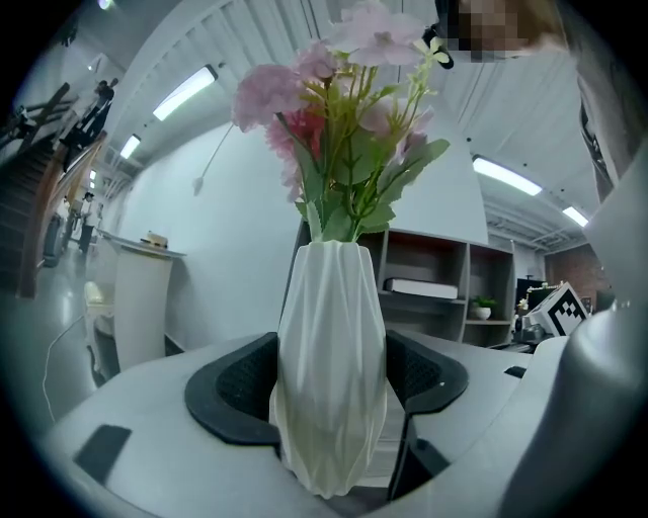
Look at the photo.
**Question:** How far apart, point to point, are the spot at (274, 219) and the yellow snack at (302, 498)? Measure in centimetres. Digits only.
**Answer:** no yellow snack in this image

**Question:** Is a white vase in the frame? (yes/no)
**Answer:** yes

